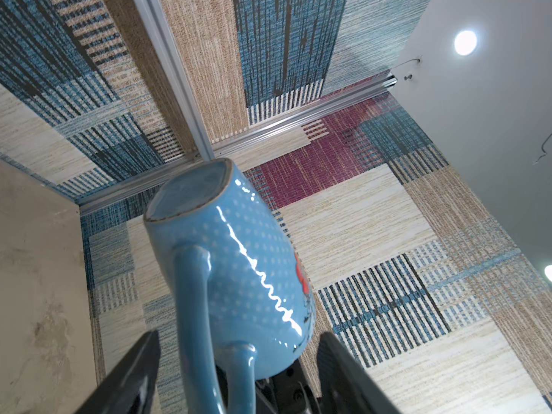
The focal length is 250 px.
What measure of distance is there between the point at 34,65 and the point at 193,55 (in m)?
0.253

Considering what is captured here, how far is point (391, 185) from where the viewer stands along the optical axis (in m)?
0.686

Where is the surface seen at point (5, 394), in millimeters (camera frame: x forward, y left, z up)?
(305, 369, -242)

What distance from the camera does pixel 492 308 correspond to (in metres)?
0.602

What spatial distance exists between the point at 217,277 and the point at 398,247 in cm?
60.5

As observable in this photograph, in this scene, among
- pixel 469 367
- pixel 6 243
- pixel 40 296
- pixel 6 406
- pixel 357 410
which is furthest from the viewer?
pixel 469 367

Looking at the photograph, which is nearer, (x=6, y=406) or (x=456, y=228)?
(x=6, y=406)

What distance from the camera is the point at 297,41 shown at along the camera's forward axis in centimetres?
52.6

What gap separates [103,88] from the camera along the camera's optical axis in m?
0.427

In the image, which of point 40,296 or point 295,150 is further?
point 295,150

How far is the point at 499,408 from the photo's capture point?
55.0 centimetres

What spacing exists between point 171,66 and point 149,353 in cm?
39.2

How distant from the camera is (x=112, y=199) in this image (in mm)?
652

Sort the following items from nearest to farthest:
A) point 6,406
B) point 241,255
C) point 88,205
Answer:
point 241,255 → point 6,406 → point 88,205

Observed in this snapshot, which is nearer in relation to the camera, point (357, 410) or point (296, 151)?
point (357, 410)

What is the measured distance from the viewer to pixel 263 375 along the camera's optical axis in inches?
5.30

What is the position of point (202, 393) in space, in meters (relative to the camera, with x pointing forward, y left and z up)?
(0.089, 0.026, -0.061)

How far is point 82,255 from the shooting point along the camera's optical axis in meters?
0.552

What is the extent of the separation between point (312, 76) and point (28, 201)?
67.4cm

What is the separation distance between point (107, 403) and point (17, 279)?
0.504 m

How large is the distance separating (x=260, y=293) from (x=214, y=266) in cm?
2.6

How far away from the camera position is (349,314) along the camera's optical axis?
0.586 m

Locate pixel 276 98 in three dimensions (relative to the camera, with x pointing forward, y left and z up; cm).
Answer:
(65.1, 0.3, 26.0)
